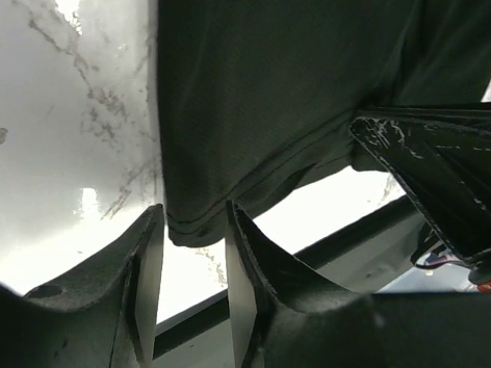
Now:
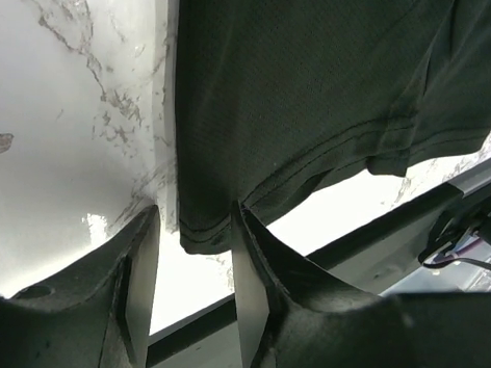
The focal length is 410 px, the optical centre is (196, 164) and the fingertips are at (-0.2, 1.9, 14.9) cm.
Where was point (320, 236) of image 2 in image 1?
[309, 234]
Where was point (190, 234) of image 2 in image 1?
[177, 226]
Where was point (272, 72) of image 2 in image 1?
[248, 70]
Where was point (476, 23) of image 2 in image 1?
[447, 24]
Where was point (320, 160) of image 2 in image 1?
[301, 155]
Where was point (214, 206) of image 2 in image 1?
[199, 199]
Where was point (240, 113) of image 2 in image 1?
[220, 110]
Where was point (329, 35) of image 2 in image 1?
[302, 36]
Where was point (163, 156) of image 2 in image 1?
[149, 151]
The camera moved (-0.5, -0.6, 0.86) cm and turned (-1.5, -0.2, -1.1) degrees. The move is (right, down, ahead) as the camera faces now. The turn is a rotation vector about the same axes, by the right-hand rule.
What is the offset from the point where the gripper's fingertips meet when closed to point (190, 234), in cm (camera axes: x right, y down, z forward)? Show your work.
In image 1: (177, 226)
Lens distortion: small
Corrected for the turn = (177, 226) rotated by (1.5, 0.2, 1.1) degrees = (177, 215)
Parallax in y = 215 − 234 = -19 px
Pixels from centre = 215 − 164 = 51 px
Depth = (focal length × move down − pixels from centre × move ahead) ÷ parallax = (410 × (-0.6) − 51 × 0.86) ÷ (-19) = (-246 − 43.86) ÷ (-19) = -289.86 ÷ (-19) = 15.3 cm
Right of the camera = (x − centre x) × depth ÷ focal length = (190 − 196) × 15.3 ÷ 410 = -0.2 cm
Down from the camera = (y − centre y) × depth ÷ focal length = (234 − 164) × 15.3 ÷ 410 = 2.6 cm
From the fingertips = (right, down, depth) − fingertips = (-0.2, 2.6, 15.3) − (-0.2, 1.9, 14.9) = (0.0, 0.7, 0.4) cm
If I closed now, would that point be between the fingertips? yes
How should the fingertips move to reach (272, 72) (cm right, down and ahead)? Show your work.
In image 1: (248, 70)
Lens distortion: small
Corrected for the turn = (248, 70) rotated by (1.5, 0.2, 1.1) degrees = (252, 60)
Parallax in x = 252 − 272 = -20 px
Pixels from centre = 252 − 196 = 56 px
Depth = (focal length × move right − pixels from centre × move ahead) ÷ parallax = (410 × (-0.5) − 56 × 0.86) ÷ (-20) = (-205 − 48.16) ÷ (-20) = -253.16 ÷ (-20) = 12.7 cm
Right of the camera = (x − centre x) × depth ÷ focal length = (272 − 196) × 12.7 ÷ 410 = 2.4 cm
Down from the camera = (y − centre y) × depth ÷ focal length = (72 − 164) × 12.7 ÷ 410 = -2.8 cm
From the fingertips = (right, down, depth) − fingertips = (2.4, -2.8, 12.7) − (-0.2, 1.9, 14.9) = (2.6, -4.7, -2.2) cm
If I closed now, would that point be between the fingertips? no
